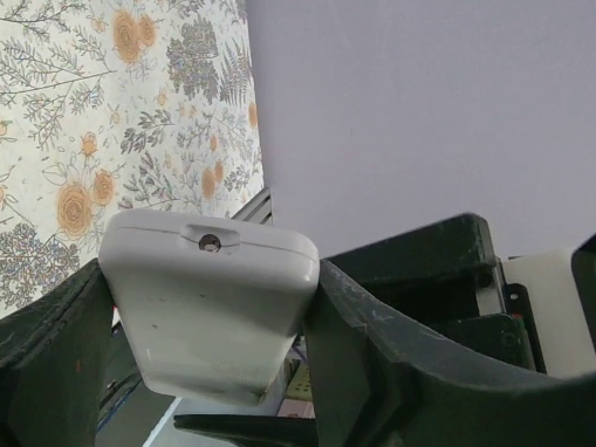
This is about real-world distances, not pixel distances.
The spot at <412, 360> lies at a distance from the spot at <39, 248> of about 31 centimetres.
As far as I can tell, the spot at <60, 412> is 8 centimetres from the camera.
Out of the spot at <100, 132> and the spot at <490, 150>, the one further from the camera is the spot at <490, 150>.
The camera depth at the spot at <412, 360> is 8 centimetres.
The straight-line distance between the spot at <307, 263> and the spot at <490, 150> is 72 centimetres.
The camera's distance to the spot at <39, 248> comes out to 32 centimetres.
From the viewpoint of this photo, the spot at <371, 20> is 75 centimetres away.
